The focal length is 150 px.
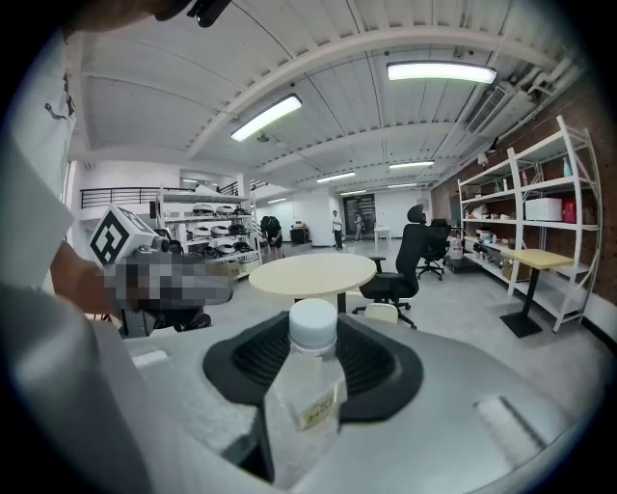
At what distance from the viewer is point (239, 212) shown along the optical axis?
282.9 cm

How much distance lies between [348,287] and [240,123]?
2.75m

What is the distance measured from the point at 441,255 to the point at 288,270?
2713 mm

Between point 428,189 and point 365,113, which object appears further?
point 428,189

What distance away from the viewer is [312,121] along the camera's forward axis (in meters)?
2.01

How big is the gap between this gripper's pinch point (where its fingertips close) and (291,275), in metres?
0.86

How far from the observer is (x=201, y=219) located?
2.18 meters

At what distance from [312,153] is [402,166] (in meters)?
2.35

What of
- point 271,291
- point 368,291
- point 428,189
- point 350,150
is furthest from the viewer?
point 428,189

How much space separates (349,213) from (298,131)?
3922mm

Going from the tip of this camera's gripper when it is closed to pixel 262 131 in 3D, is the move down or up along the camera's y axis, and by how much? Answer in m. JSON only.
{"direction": "up", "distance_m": 2.062}

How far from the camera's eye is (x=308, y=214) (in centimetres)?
566.9

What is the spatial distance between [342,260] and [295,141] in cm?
269.8

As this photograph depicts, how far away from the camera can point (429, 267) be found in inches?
87.63

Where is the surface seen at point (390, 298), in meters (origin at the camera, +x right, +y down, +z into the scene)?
(0.648, 0.451, 1.101)

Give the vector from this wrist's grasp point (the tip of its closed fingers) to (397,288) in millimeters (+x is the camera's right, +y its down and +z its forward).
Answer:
(683, 301, 946)

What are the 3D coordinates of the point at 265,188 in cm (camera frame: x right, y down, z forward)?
(-193.9, -227.3, 546.8)

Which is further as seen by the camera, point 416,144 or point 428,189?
point 428,189

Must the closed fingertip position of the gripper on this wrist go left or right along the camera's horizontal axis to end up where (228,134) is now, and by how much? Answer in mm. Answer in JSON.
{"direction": "left", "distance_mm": 1489}

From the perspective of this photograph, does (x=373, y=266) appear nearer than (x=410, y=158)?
Yes

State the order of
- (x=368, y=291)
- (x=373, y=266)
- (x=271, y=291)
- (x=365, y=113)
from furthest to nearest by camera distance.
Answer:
(x=365, y=113), (x=368, y=291), (x=373, y=266), (x=271, y=291)

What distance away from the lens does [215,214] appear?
7.658 feet

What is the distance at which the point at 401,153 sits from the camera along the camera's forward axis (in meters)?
3.21

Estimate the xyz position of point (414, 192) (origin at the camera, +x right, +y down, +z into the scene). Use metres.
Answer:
(4.002, -2.104, 4.956)

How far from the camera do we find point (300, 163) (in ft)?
11.99

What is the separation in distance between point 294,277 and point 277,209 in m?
5.42

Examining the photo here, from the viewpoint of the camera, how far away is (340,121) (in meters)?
2.03
